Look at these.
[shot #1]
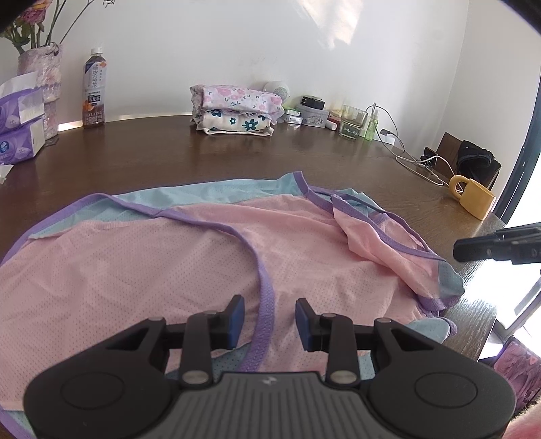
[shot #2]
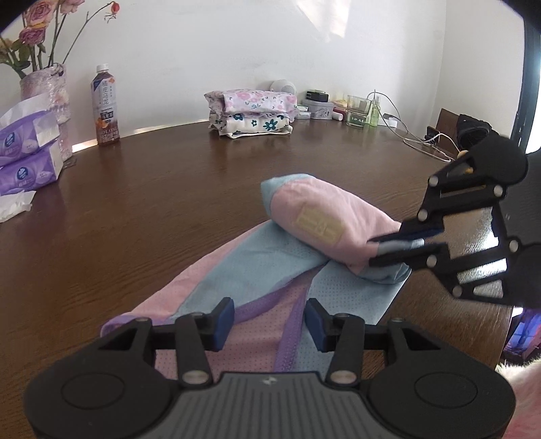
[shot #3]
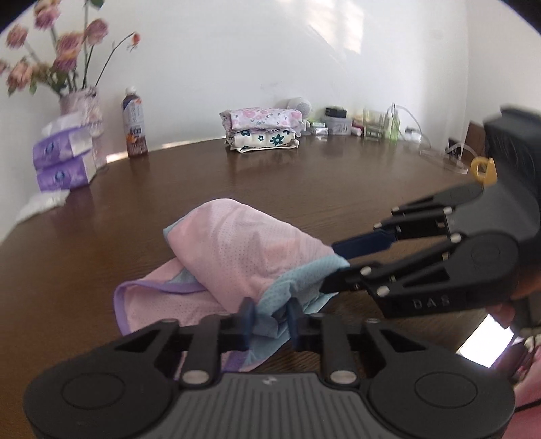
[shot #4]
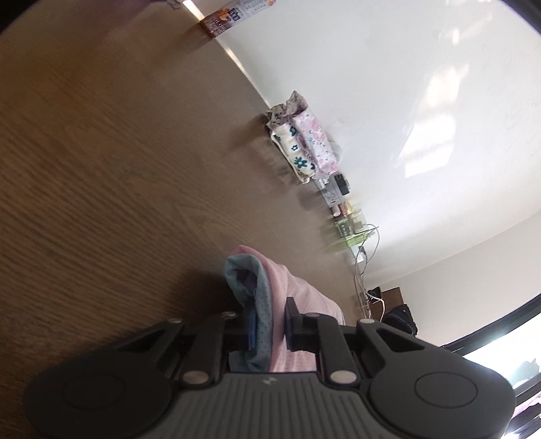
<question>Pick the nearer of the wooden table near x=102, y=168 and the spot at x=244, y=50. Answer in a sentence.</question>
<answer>Between the spot at x=244, y=50 and the wooden table near x=102, y=168, the nearer to the camera turns out to be the wooden table near x=102, y=168.</answer>
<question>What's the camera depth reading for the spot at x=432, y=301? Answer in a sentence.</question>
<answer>The picture puts the spot at x=432, y=301 at a depth of 1474 millimetres.</answer>
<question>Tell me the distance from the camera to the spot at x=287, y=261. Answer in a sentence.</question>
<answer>From the lens, the spot at x=287, y=261 is about 314 millimetres away.</answer>
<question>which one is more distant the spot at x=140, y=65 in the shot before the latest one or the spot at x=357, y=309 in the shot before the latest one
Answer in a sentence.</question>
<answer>Measured from the camera, the farther of the spot at x=140, y=65 in the shot before the latest one and the spot at x=357, y=309 in the shot before the latest one is the spot at x=140, y=65 in the shot before the latest one.</answer>
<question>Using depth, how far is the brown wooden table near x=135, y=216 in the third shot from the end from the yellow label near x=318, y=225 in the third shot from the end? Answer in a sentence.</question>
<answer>In the real scene, the brown wooden table near x=135, y=216 in the third shot from the end and the yellow label near x=318, y=225 in the third shot from the end are separated by 203 millimetres, point to point.</answer>
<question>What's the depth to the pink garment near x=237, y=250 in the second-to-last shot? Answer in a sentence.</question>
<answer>The picture puts the pink garment near x=237, y=250 in the second-to-last shot at a depth of 190 millimetres.</answer>
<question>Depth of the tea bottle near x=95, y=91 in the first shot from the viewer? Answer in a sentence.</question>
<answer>The camera is separated from the tea bottle near x=95, y=91 in the first shot by 405 millimetres.</answer>
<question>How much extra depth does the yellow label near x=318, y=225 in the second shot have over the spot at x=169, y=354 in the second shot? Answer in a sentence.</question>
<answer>Along the optical axis, the yellow label near x=318, y=225 in the second shot lies beyond the spot at x=169, y=354 in the second shot by 64 millimetres.</answer>
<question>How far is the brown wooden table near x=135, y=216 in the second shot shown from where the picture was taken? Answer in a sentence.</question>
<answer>The brown wooden table near x=135, y=216 in the second shot shown has a depth from the camera of 259 millimetres.</answer>
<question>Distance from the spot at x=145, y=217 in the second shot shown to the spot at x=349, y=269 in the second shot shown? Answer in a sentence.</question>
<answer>From the spot at x=349, y=269 in the second shot shown to the spot at x=145, y=217 in the second shot shown it is 219 millimetres.</answer>
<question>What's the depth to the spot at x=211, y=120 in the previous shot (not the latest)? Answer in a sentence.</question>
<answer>The spot at x=211, y=120 in the previous shot (not the latest) has a depth from the camera of 716 millimetres.</answer>
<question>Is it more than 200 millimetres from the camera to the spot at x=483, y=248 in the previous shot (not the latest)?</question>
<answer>No</answer>
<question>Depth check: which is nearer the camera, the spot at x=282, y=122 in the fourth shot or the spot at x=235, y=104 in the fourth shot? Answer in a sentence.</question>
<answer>Comparing the spot at x=282, y=122 in the fourth shot with the spot at x=235, y=104 in the fourth shot, the nearer to the camera is the spot at x=235, y=104 in the fourth shot.</answer>
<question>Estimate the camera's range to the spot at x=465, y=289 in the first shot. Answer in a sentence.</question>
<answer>Relative to the camera, the spot at x=465, y=289 in the first shot sits at a depth of 244 millimetres.</answer>
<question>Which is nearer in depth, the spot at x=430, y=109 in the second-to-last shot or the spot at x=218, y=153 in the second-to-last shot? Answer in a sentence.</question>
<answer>Looking at the spot at x=430, y=109 in the second-to-last shot and the spot at x=218, y=153 in the second-to-last shot, the camera sits closer to the spot at x=218, y=153 in the second-to-last shot.</answer>
